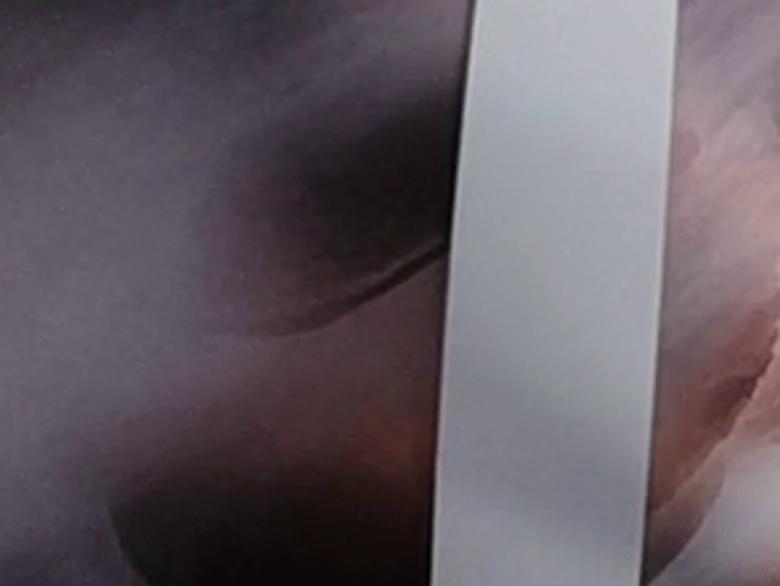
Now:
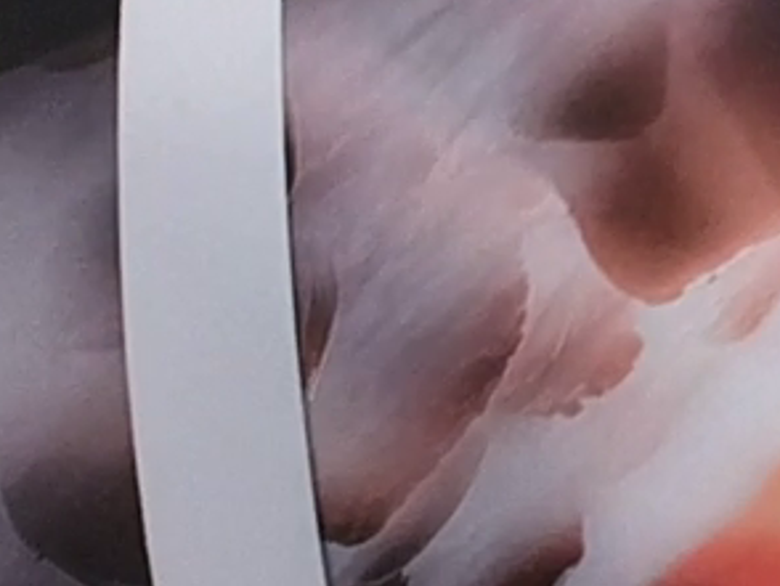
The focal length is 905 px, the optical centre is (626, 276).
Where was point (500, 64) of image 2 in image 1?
[768, 55]
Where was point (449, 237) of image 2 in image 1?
[709, 240]
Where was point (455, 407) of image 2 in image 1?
[700, 429]
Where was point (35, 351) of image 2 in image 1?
[172, 329]
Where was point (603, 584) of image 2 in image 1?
out of view
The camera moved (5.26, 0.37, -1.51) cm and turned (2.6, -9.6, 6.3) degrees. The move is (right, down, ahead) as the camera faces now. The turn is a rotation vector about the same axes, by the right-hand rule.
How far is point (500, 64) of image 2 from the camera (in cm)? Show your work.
Same point in image 1: (768, 55)
Lens distortion: small
Without the rotation = (768, 55) rotated by (-2.6, 9.6, -6.3) degrees = (902, 67)
Disparity in x = 902 − 500 = 402 px
Pixels from centre = 902 − 626 = 276 px
Depth = (focal length × move right − pixels from centre × move ahead) / disparity = (905 × 5.26 − 276 × (-1.51)) / 402 = (4760.3 − (-416.76)) / 402 = 5177.06 / 402 = 12.9 cm
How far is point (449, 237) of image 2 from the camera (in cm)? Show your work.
Same point in image 1: (709, 240)
Lens distortion: small
Without the rotation = (709, 240) rotated by (-2.6, 9.6, -6.3) degrees = (863, 263)
Disparity in x = 863 − 449 = 414 px
Pixels from centre = 863 − 626 = 237 px
Depth = (focal length × move right − pixels from centre × move ahead) / disparity = (905 × 5.26 − 237 × (-1.51)) / 414 = (4760.3 − (-357.87)) / 414 = 5118.17 / 414 = 12.4 cm
